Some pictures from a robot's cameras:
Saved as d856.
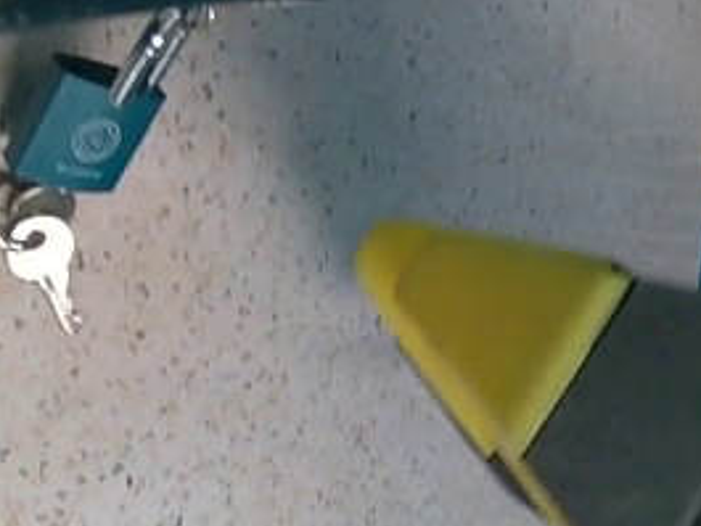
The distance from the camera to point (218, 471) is 10.8 in.
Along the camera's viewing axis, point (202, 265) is 10.2 in out.
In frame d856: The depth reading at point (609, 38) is 19.1 in.
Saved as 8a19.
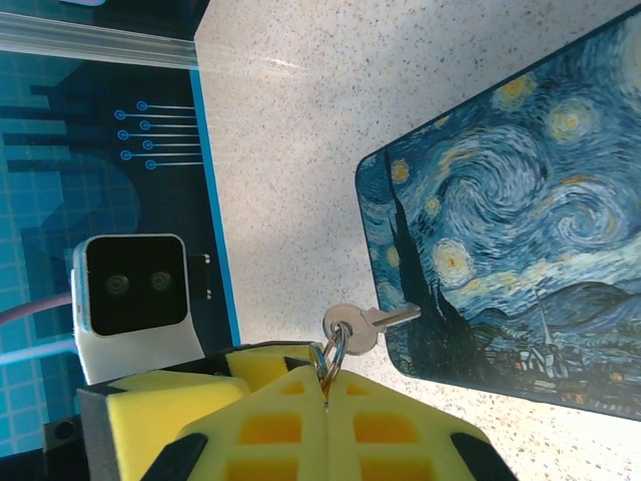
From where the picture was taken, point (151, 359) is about 6.7 in away.
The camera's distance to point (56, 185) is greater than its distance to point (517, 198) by 18.9 in.
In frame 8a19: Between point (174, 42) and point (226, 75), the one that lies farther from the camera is point (174, 42).
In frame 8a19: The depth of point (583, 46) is 5.0 in.
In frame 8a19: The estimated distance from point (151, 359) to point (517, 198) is 6.5 in.
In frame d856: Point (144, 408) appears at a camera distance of 9.8 in.
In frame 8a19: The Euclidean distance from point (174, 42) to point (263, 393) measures 31.7 in.
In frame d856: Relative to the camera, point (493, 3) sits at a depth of 15.0 in.
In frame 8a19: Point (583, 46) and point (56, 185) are 28.5 in apart.
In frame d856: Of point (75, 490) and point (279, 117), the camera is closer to point (75, 490).
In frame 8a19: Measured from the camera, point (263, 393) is 3.1 in away.
